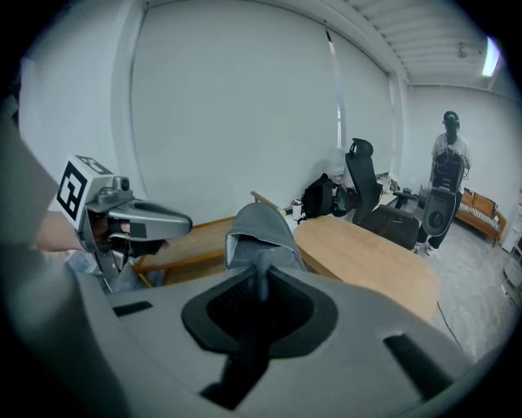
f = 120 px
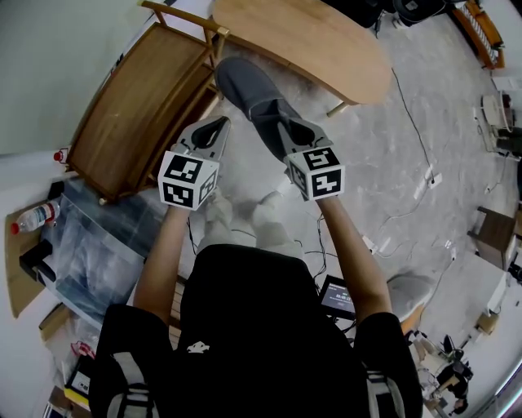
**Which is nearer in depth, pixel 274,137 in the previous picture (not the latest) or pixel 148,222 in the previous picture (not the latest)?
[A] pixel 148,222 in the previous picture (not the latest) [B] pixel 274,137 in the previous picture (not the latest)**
A

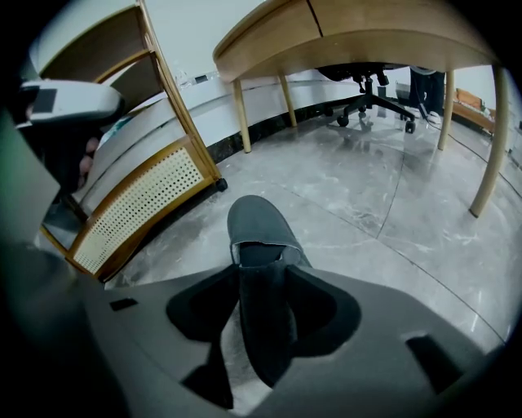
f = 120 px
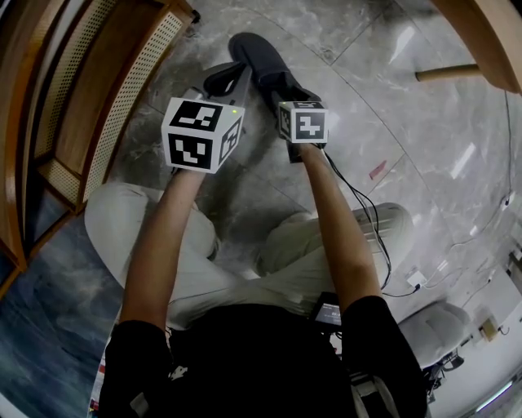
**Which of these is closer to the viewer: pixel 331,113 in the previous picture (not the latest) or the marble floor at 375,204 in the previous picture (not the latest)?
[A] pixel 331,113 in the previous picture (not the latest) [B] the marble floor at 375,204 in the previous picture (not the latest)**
B

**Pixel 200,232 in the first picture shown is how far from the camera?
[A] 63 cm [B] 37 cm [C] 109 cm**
A

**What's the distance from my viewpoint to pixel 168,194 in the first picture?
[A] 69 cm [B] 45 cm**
A

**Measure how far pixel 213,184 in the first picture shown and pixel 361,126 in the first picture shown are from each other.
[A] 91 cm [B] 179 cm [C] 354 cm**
B

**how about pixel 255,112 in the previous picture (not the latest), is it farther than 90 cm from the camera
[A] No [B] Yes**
A

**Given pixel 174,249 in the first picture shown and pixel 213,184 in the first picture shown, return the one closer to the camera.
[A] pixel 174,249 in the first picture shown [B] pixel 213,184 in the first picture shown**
A

